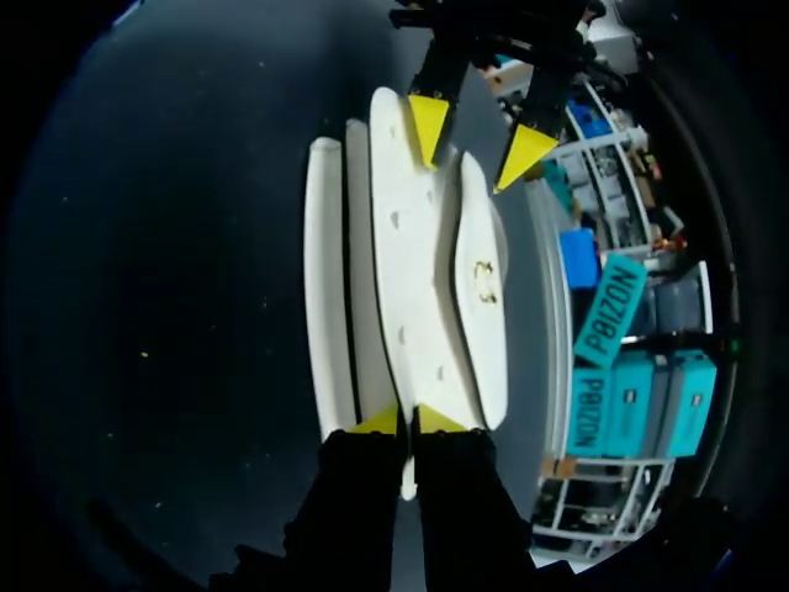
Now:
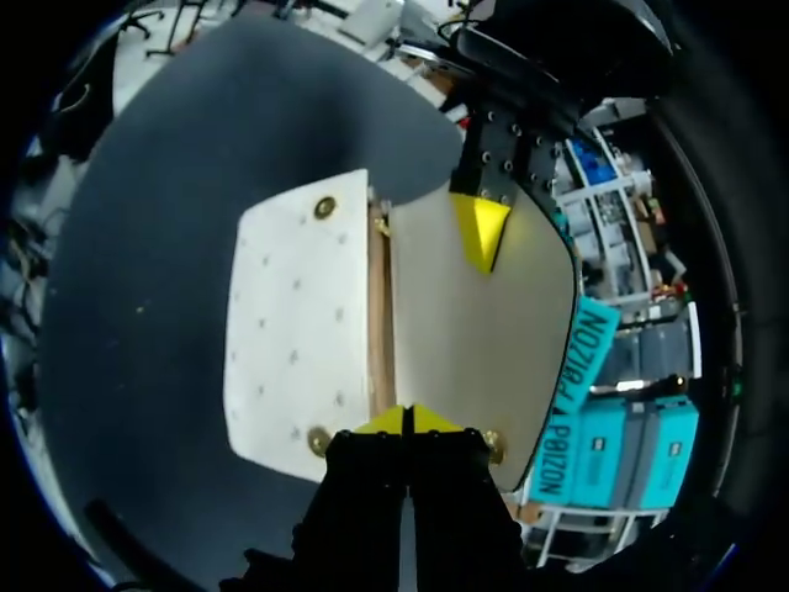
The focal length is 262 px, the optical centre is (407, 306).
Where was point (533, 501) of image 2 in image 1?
[569, 455]
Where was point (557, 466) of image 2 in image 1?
[592, 419]
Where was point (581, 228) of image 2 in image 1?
[579, 180]
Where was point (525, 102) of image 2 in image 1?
moved
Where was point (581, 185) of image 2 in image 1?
[576, 138]
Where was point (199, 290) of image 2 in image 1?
[257, 287]
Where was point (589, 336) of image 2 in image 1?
[621, 291]
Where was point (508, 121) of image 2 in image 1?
moved
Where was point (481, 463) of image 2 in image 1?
on the gripper
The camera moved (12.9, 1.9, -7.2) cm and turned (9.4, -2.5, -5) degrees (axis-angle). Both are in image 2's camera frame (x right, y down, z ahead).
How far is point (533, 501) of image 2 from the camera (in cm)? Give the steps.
Match in image 1: (569, 455)
Lens distortion: too large to triangulate
Depth by eye ≈ 67.8 cm
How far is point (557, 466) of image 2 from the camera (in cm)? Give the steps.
Match in image 1: (592, 419)
Lens distortion: too large to triangulate
Depth by eye ≈ 65.7 cm
